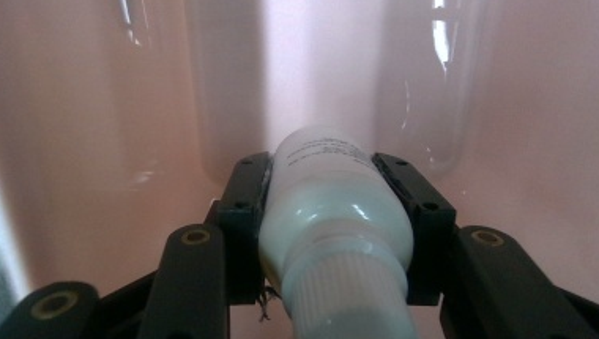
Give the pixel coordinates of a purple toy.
can't see any purple toy

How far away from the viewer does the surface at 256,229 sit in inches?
3.0in

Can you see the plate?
no

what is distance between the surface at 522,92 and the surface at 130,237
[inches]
9.2in

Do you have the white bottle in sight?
yes

